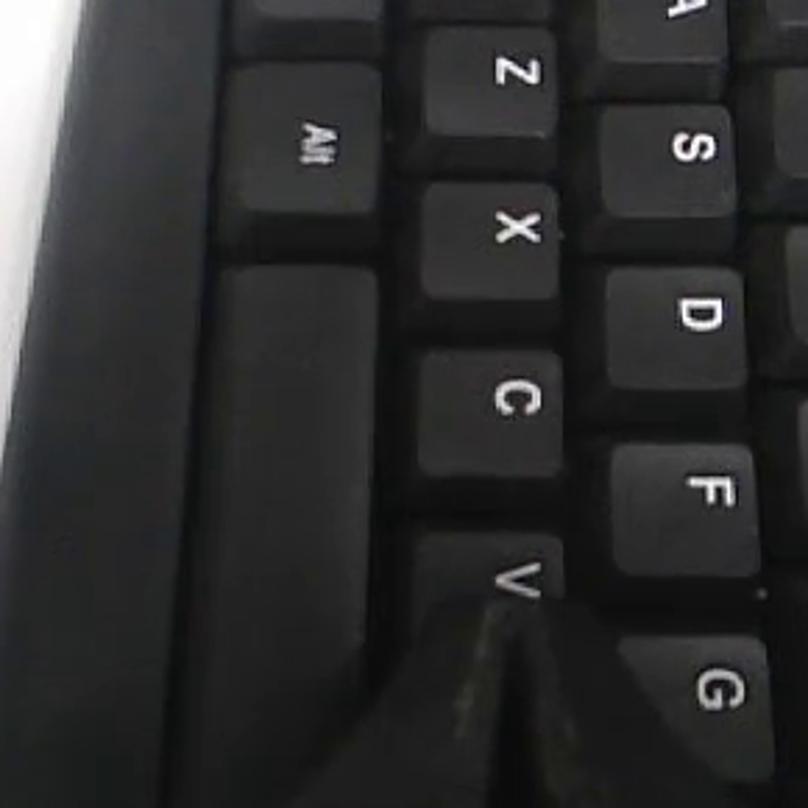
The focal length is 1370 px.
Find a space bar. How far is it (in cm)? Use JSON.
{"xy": [271, 558], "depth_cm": 13.1}
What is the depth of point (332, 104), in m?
0.147
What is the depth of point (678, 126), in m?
0.147
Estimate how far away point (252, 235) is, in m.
0.144
